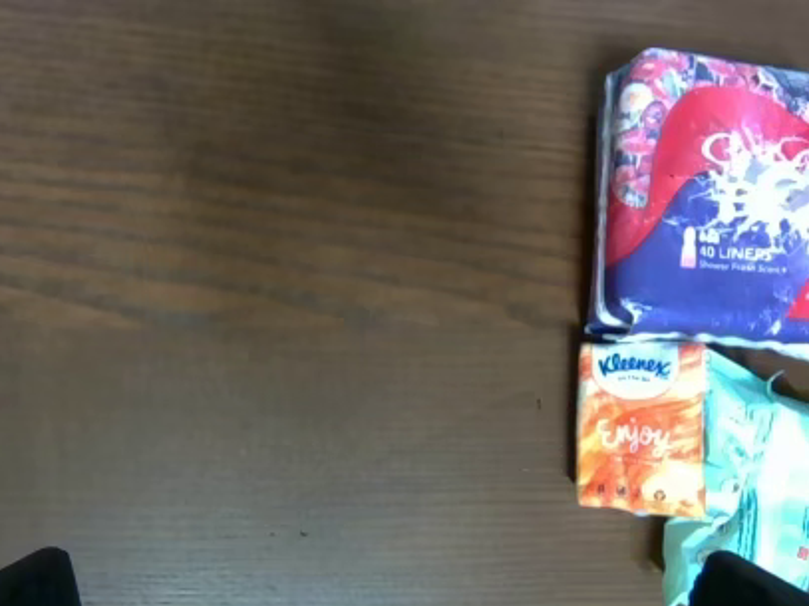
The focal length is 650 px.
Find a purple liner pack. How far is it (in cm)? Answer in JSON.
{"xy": [744, 201], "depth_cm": 26.4}
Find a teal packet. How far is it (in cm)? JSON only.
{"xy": [770, 434], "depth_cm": 28.6}
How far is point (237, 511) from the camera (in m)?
0.282
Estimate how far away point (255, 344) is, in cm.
28.9
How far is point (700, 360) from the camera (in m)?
0.277
